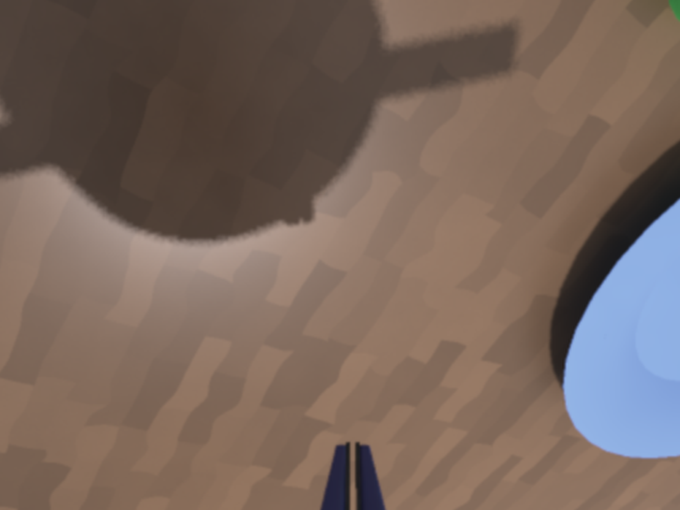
Checking: how far is the surface at (43, 449) from my camera right now? (Unit: centimeters) Tell me briefly. About 19.6 cm from the camera.
Quick one: depth of the surface at (598, 214)? (Unit: centimeters) Tell me briefly. Close to 19.5 cm.
What's the range from the camera to the surface at (235, 507)? (Unit: centimeters) Tell me briefly. Roughly 23.5 cm from the viewpoint.
How far apart are the surface at (580, 498) and the surface at (235, 507) in real space, point to point? (Unit: centimeters) Answer in a sentence. It comes to 16.2 cm.
